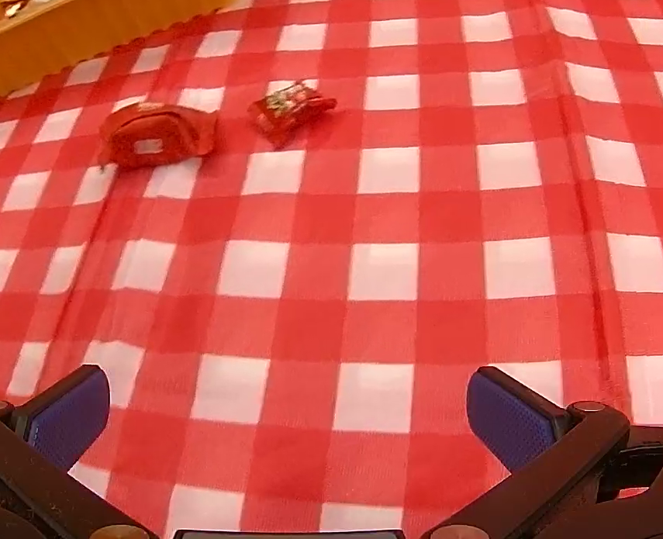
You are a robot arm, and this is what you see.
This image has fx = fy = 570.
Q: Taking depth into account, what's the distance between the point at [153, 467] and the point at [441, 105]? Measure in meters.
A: 0.220
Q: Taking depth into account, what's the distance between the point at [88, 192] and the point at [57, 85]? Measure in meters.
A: 0.127
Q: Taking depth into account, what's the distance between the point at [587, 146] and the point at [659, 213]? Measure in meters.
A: 0.047
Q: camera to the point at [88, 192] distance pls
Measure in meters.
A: 0.299
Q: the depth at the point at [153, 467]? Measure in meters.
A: 0.210
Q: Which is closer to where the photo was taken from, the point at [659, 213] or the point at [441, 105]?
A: point at [659, 213]
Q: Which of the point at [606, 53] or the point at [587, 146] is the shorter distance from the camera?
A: point at [587, 146]
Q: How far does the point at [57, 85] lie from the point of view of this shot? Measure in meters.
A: 0.367
